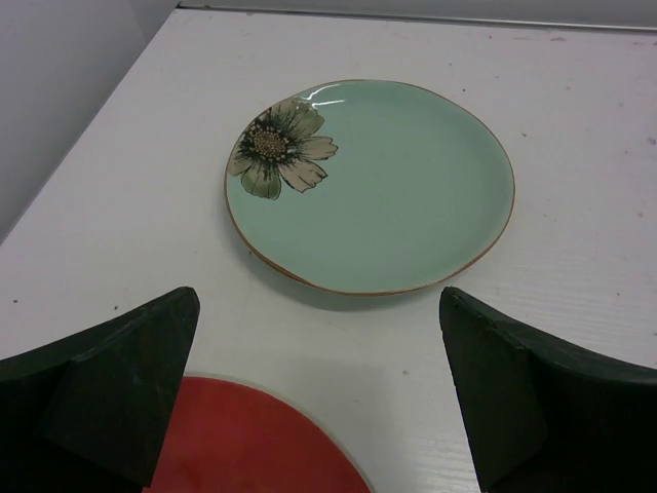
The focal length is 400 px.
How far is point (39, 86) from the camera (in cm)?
36.9
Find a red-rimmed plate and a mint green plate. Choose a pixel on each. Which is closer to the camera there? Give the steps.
Red-rimmed plate: at (246, 442), depth ≈ 19.1 cm
Mint green plate: at (380, 195), depth ≈ 28.6 cm
Depths: 19.1 < 28.6
Closer to the camera: red-rimmed plate
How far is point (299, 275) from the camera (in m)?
0.24
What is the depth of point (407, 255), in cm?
25.7
